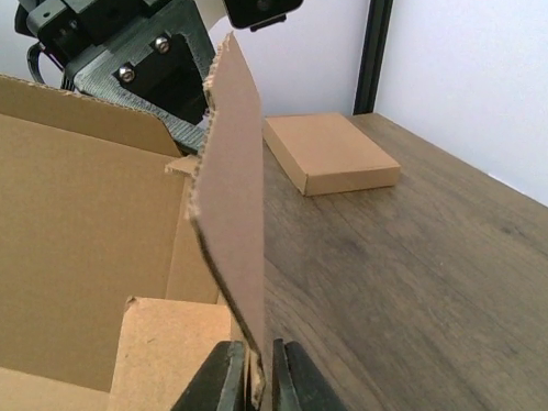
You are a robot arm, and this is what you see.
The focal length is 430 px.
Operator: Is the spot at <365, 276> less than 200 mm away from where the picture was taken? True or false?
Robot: false
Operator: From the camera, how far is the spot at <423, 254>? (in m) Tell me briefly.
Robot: Measured from the camera, the spot at <423, 254> is 0.468 m away.
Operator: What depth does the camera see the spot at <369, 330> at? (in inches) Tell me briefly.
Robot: From where the picture was taken, the spot at <369, 330> is about 14.7 in away.
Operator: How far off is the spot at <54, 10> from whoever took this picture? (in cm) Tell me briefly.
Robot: The z-distance from the camera to the spot at <54, 10> is 18.0 cm.
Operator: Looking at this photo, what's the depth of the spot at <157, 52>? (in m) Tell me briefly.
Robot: In this image, the depth of the spot at <157, 52> is roughly 0.192 m.
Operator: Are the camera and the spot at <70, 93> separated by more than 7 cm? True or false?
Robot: true
